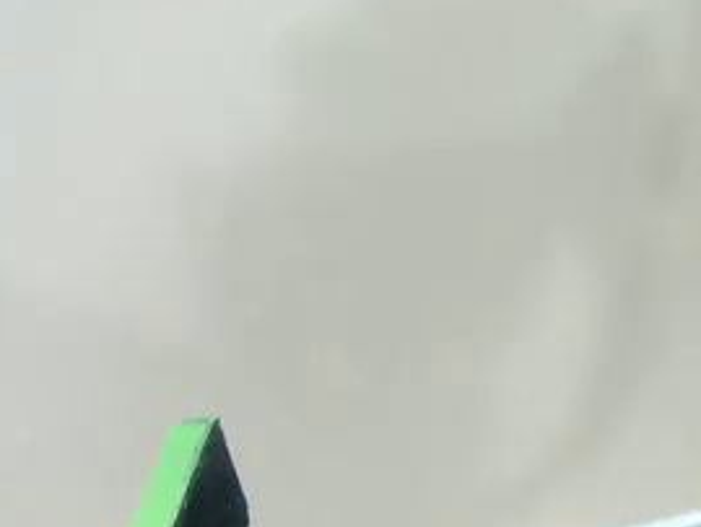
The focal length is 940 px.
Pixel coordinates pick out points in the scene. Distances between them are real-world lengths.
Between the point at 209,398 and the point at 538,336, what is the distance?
0.382 feet

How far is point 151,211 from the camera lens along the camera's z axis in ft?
1.00

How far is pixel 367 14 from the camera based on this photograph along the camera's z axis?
28.1 cm

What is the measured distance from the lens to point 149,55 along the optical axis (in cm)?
28.7

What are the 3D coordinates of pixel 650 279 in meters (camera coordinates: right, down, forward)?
(0.102, 0.007, 0.312)

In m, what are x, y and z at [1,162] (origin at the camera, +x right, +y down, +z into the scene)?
(-0.117, -0.031, 0.300)

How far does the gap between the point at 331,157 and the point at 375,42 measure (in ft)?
0.13

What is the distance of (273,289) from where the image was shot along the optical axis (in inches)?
12.36

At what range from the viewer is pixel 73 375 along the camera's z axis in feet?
1.07

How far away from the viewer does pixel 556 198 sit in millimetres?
302

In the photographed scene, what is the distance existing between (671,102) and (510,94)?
0.176 feet

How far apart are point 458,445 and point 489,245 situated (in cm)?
7.7

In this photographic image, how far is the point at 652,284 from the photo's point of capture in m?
0.31

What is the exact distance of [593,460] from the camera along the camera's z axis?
338mm

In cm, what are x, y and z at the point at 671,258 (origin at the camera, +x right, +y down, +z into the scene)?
(10.9, 0.0, 30.9)

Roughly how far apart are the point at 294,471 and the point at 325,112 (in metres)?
0.13

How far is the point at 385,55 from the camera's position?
286 millimetres
